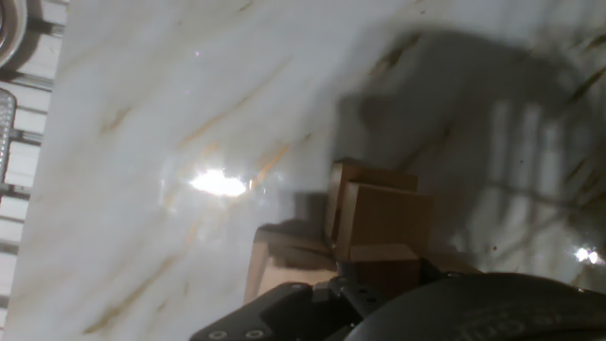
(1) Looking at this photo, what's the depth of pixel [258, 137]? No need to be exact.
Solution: 37 centimetres
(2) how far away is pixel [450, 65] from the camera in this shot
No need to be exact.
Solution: 38 centimetres
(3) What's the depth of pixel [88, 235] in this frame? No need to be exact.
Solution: 36 centimetres
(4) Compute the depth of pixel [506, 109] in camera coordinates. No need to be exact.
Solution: 39 centimetres
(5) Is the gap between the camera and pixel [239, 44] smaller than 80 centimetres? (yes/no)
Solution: yes
